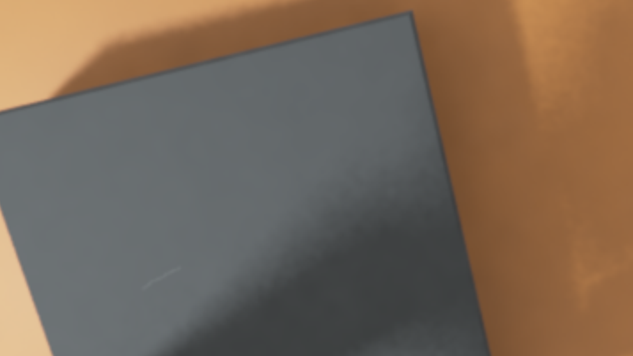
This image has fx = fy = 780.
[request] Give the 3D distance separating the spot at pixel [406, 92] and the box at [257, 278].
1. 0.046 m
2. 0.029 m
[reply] 1
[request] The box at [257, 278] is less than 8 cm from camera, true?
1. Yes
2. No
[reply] 2
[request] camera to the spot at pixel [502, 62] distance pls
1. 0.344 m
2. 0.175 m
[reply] 2
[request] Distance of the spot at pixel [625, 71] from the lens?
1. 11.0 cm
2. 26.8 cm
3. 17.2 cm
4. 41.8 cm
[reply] 3
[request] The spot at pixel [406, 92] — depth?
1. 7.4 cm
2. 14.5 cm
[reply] 2
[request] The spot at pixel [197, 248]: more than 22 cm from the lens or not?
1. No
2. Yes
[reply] 1
